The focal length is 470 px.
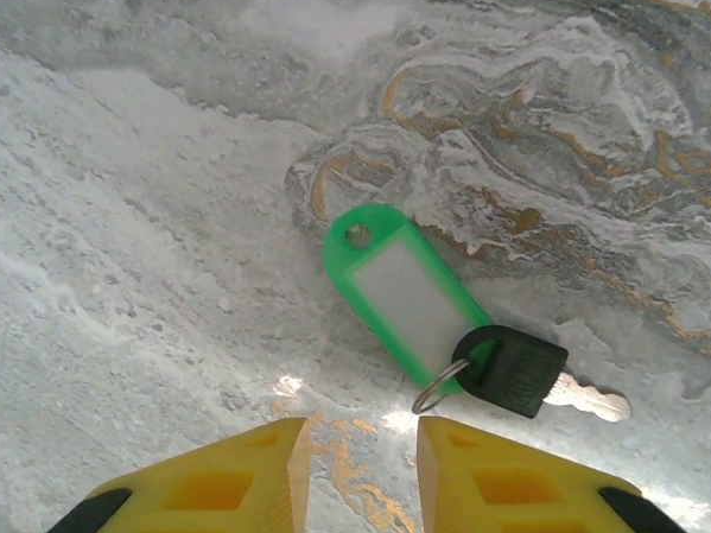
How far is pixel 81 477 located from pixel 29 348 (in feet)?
0.137

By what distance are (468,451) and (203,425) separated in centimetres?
8.0

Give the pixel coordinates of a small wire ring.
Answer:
(442, 387)

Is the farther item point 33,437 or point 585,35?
point 33,437

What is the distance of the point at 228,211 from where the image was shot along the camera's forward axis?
0.368 ft

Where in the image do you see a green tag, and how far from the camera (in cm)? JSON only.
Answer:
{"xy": [416, 298], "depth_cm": 10.4}

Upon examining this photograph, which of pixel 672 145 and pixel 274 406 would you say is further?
pixel 274 406

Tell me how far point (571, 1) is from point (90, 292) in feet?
0.434

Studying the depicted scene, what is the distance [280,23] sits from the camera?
10.2 centimetres

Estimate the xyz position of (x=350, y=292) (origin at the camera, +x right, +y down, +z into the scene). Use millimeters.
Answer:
(-1, 6, 105)

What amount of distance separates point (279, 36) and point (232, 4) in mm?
13

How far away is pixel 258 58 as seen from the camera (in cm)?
10.4

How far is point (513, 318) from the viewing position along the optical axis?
10.3cm

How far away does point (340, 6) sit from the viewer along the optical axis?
98 mm

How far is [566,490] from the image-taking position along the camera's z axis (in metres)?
0.062

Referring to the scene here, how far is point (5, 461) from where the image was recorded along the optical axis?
143mm

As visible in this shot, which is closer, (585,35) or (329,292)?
(585,35)

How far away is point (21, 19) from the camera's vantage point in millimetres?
114

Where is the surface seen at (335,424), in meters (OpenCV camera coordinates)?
(-0.005, 0.040, 0.117)
